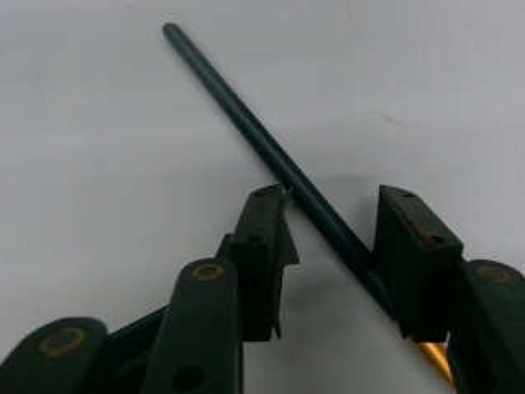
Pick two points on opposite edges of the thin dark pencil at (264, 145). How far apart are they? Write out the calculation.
Actual span ≈ 10.1 cm
Edges: (166, 24), (393, 302)
Apparent span = sqrt((393 - 166)^2 + (302 - 24)^2) = 359 px
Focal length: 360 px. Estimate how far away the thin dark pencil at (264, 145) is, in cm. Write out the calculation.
Distance from the camera = focal length * actual span / apparent span = 360 * 10.1 / 359 = 10.1 cm
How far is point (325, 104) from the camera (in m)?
0.11
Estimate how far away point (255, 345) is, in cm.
11.0
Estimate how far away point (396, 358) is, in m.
0.11
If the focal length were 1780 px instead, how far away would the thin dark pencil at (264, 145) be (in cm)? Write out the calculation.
Distance from the camera = focal length * actual span / apparent span = 1780 * 10.1 / 359 = 50.1 cm
